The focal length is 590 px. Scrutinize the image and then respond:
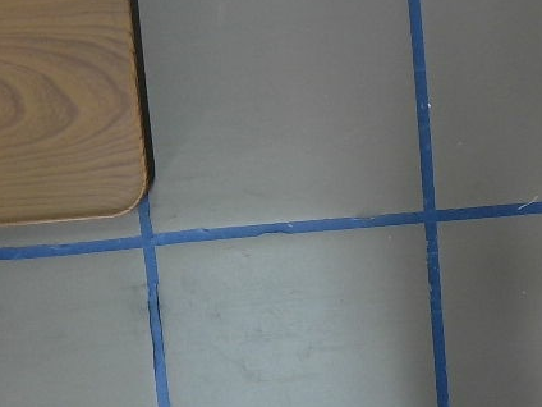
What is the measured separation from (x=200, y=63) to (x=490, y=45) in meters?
0.24

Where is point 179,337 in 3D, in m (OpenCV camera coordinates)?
(-0.079, 0.116, 0.517)

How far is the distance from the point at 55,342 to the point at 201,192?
0.604 feet

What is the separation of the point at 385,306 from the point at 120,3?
1.102 ft

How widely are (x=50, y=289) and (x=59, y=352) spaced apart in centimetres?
5.6

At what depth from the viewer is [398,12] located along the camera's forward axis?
485 mm

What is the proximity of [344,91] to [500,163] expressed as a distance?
0.468 feet

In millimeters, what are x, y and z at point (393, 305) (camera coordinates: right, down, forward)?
(103, 86, 492)

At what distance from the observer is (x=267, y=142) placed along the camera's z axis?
50.2 cm

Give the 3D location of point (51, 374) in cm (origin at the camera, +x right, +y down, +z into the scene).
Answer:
(-19.1, 15.0, 53.3)

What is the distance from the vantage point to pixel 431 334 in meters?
0.49

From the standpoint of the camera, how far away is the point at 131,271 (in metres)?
0.52

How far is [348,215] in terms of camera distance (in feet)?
1.62

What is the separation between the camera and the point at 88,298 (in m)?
0.53

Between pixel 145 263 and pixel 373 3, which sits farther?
pixel 145 263

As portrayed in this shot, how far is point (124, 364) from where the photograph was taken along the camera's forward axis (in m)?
0.52

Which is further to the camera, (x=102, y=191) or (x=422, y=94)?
(x=102, y=191)

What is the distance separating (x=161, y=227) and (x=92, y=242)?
0.06 metres

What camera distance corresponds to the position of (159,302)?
519mm

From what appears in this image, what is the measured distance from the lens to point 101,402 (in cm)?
52.8

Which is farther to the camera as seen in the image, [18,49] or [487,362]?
[18,49]
